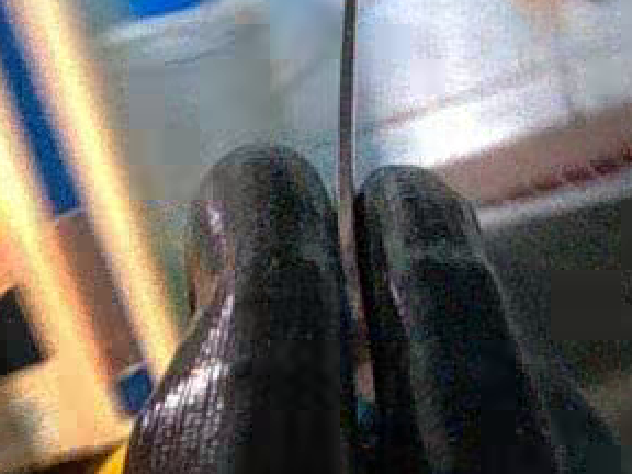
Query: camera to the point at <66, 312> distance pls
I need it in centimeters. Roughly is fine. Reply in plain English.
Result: The depth of the point at <66, 312> is 31 cm.
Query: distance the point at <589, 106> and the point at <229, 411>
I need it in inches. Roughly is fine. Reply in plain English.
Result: Straight-line distance, the point at <589, 106> to the point at <229, 411>: 22 in.
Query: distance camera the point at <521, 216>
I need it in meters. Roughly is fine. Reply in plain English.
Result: The camera sees the point at <521, 216> at a depth of 0.49 m.
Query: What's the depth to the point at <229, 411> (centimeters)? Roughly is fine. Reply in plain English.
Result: In camera coordinates, the point at <229, 411> has a depth of 6 cm.
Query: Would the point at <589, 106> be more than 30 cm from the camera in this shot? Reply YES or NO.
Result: YES
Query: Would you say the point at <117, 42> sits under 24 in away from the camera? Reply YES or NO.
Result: YES
